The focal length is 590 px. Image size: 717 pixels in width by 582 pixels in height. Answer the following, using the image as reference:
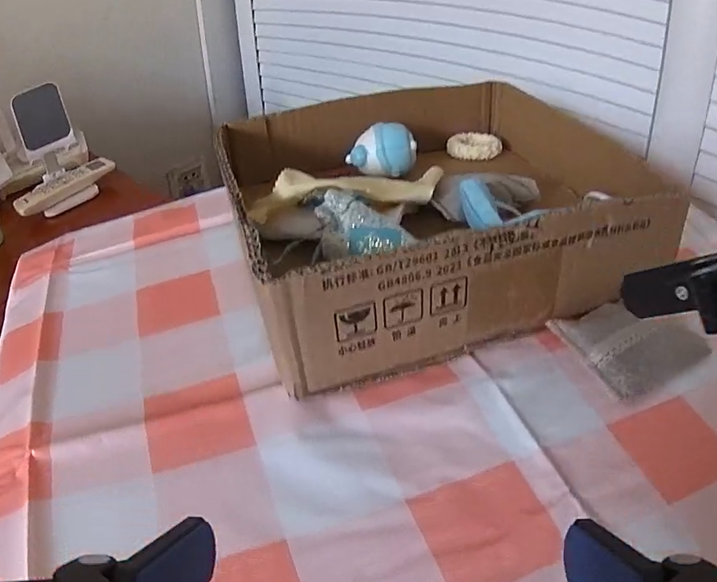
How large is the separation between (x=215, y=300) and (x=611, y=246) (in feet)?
0.789

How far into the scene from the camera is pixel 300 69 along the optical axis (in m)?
0.896

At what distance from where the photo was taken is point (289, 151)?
1.527 feet

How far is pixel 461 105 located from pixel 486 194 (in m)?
0.189

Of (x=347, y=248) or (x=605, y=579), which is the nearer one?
(x=605, y=579)

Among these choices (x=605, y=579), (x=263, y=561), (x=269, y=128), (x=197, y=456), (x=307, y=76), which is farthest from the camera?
(x=307, y=76)

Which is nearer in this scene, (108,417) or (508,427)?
(508,427)

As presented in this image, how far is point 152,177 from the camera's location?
100.6 centimetres

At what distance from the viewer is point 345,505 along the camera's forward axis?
0.794 ft

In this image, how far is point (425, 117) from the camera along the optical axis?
1.602ft

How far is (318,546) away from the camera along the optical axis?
22.6 centimetres

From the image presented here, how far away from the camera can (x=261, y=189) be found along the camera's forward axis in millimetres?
460

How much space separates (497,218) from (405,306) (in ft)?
0.244

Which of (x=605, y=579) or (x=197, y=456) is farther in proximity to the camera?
(x=197, y=456)

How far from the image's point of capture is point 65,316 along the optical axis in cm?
36.8

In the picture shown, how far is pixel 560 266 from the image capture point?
0.296 m

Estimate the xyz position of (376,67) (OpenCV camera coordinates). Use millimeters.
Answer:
(22, -313, 778)

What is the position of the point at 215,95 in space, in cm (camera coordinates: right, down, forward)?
(-25.8, -36.1, 100.7)

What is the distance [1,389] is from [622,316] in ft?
1.236

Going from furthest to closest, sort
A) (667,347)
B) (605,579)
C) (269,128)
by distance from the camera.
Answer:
(269,128), (667,347), (605,579)

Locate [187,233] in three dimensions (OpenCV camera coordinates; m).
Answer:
(-0.132, -0.047, 0.443)

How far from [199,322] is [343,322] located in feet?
0.404

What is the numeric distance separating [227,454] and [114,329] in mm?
137
